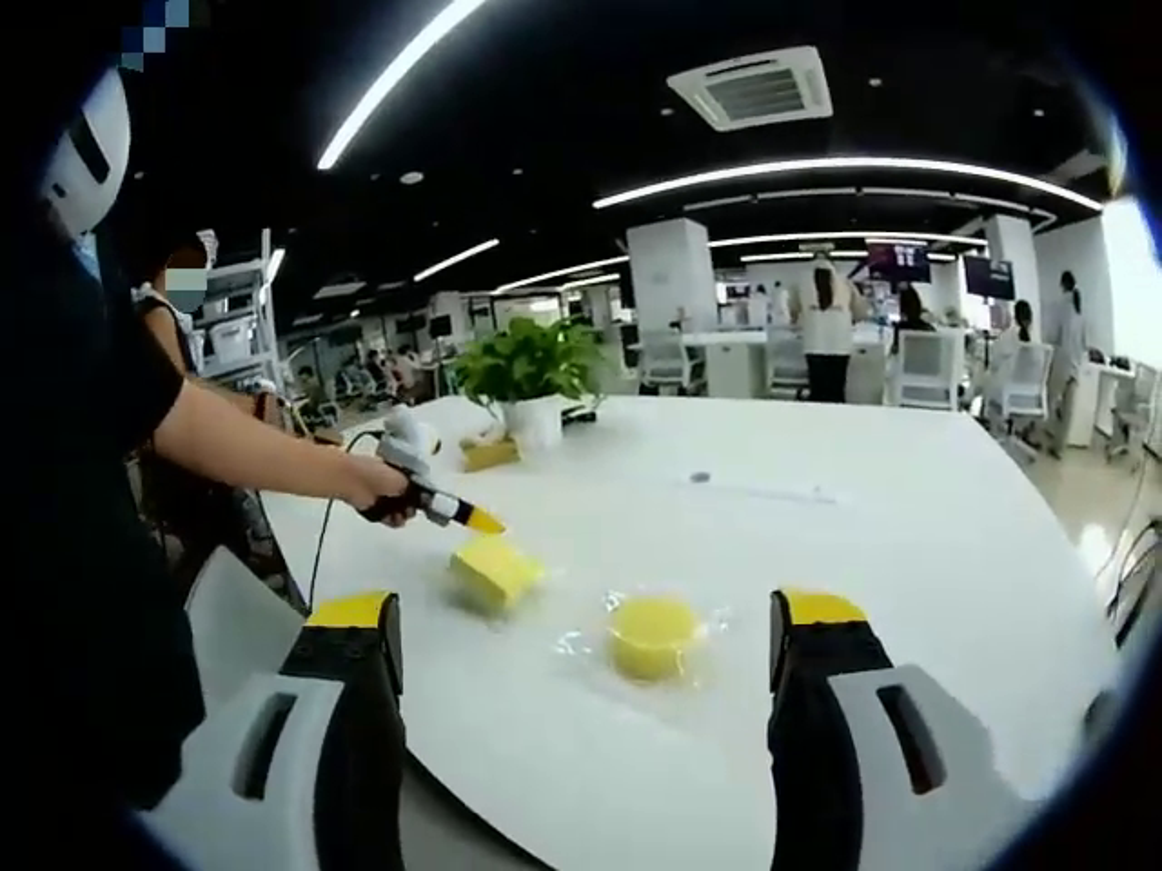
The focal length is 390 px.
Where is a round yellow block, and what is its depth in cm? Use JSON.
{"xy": [650, 626], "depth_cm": 29.6}
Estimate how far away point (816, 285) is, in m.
2.154
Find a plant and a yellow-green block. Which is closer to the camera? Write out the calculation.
Plant: at (531, 362), depth ≈ 85.0 cm
Yellow-green block: at (494, 572), depth ≈ 39.3 cm
Depths: 39.3 < 85.0
Closer to the camera: yellow-green block
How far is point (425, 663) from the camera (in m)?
0.314
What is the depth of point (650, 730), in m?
0.227
